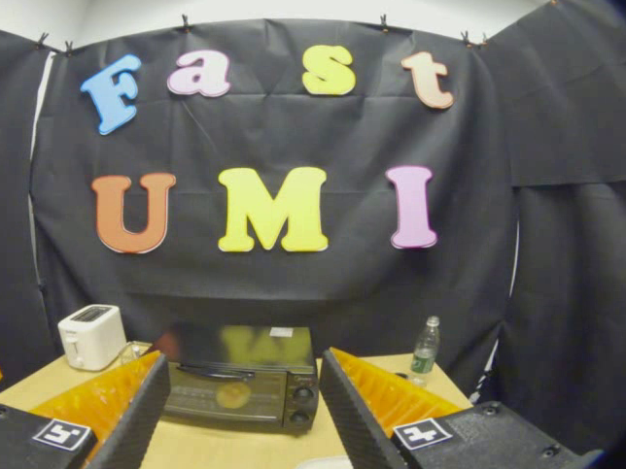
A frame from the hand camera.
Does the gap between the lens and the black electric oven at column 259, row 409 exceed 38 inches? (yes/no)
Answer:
No.
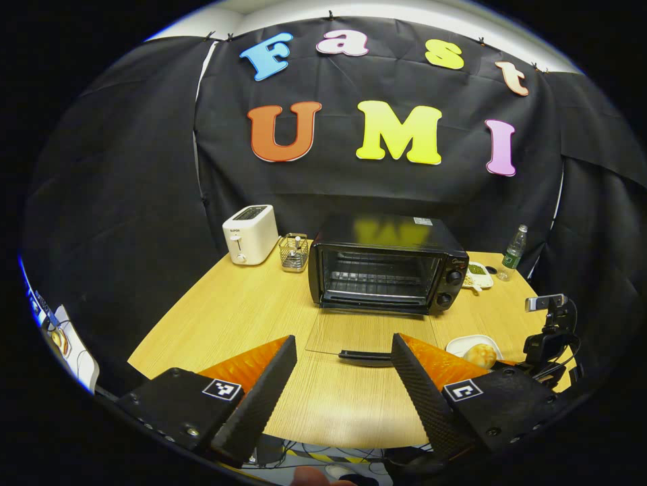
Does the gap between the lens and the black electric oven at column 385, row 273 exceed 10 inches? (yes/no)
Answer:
Yes.
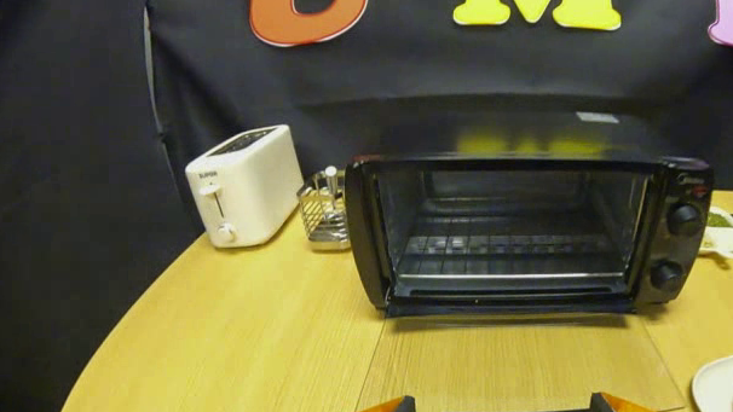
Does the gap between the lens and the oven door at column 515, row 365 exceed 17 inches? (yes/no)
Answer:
No.
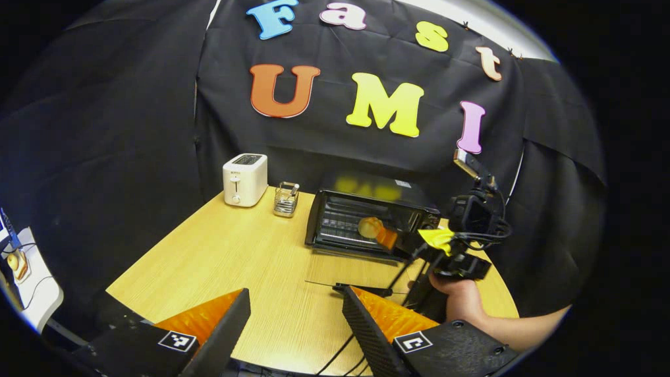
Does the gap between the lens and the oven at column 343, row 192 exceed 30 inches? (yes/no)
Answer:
No.
